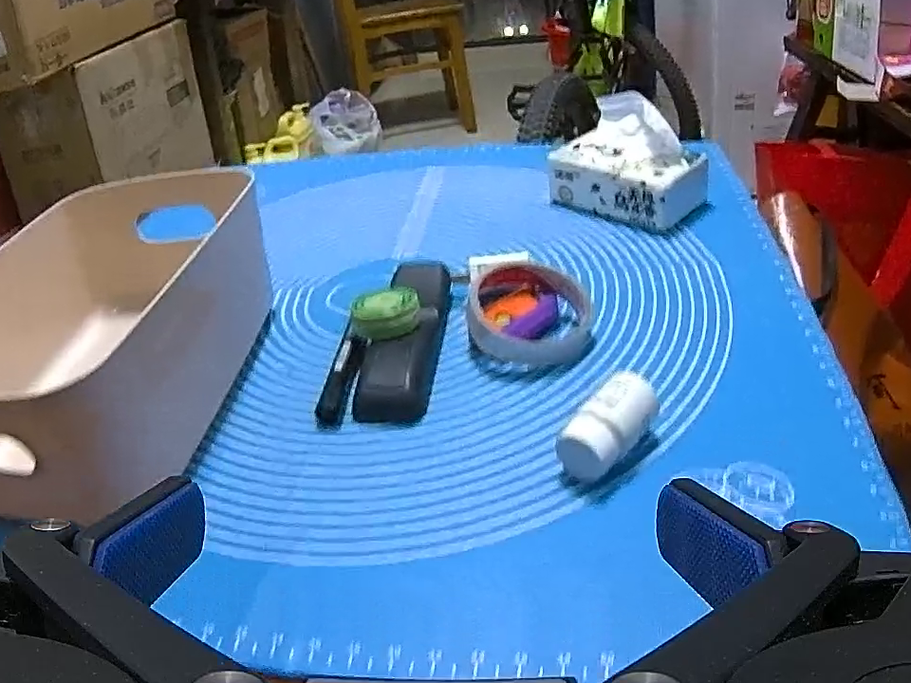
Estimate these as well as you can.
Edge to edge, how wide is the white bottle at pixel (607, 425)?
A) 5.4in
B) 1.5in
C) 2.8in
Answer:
B
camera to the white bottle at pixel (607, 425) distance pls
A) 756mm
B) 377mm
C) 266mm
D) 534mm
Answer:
B
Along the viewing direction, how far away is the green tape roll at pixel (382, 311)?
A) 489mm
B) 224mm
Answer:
A
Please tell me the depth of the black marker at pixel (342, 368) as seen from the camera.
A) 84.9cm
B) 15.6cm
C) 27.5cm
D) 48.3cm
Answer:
D
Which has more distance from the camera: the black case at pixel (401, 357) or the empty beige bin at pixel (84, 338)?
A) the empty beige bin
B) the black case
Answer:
A
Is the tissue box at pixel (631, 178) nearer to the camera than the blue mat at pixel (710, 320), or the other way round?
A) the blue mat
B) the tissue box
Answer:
A
